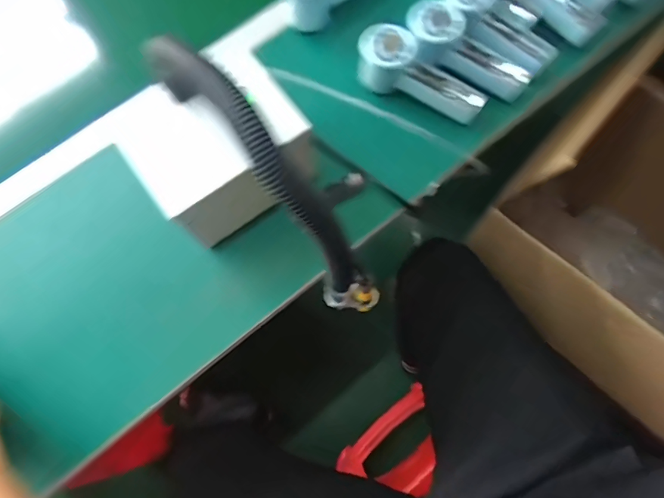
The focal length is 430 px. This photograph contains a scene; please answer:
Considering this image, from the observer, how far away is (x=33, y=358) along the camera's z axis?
1.701 ft

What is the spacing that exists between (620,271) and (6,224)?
1209 mm

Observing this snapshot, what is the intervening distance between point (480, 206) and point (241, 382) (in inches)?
34.21

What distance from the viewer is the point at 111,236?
0.58m

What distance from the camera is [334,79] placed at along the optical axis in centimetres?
62.6

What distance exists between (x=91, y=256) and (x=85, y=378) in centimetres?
15.8

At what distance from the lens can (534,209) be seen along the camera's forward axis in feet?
3.48

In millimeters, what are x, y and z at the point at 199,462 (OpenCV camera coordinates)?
(-197, 319, 634)

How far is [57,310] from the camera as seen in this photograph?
546mm

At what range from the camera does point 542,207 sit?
3.433ft

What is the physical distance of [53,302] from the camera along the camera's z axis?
0.55 meters

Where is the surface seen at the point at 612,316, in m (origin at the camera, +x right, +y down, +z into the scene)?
(0.414, 0.100, 0.628)

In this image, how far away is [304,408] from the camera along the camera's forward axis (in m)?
1.35

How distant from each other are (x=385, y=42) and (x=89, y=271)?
0.48 m

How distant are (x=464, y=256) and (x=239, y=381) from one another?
86.9 centimetres

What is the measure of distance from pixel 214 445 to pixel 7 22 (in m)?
0.81

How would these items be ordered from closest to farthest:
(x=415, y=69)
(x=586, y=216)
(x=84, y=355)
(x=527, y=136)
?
(x=415, y=69), (x=84, y=355), (x=527, y=136), (x=586, y=216)

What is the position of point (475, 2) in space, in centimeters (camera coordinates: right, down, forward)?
(17.2, -29.7, 51.1)

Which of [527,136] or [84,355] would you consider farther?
[527,136]

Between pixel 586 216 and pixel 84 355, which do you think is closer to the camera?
pixel 84 355

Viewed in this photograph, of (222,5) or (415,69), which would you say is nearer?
(415,69)

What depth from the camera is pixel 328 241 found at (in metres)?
0.35

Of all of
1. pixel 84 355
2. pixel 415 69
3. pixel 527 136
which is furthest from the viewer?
pixel 527 136
